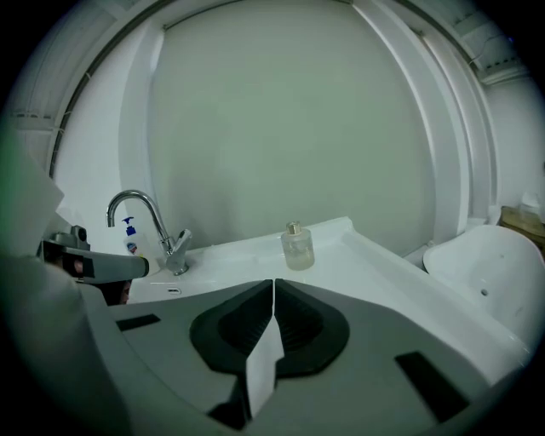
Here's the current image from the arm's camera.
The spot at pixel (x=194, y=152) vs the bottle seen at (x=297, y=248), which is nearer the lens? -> the bottle seen at (x=297, y=248)
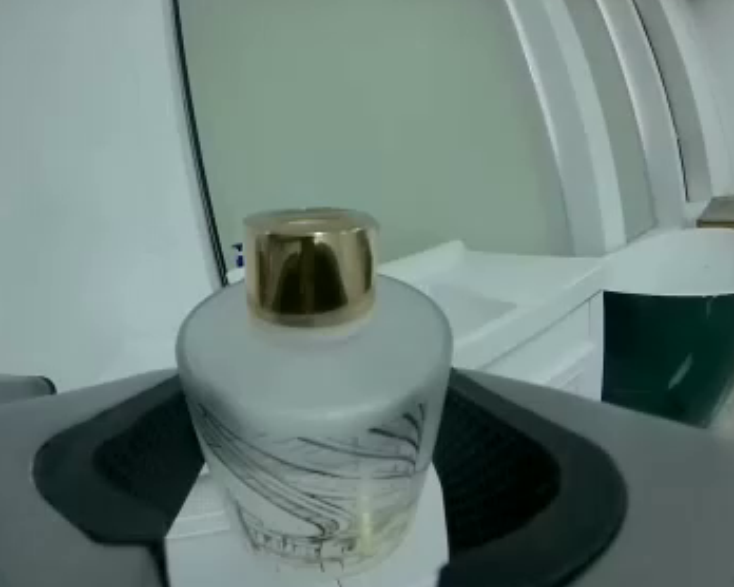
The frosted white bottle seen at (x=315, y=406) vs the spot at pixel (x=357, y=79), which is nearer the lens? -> the frosted white bottle seen at (x=315, y=406)
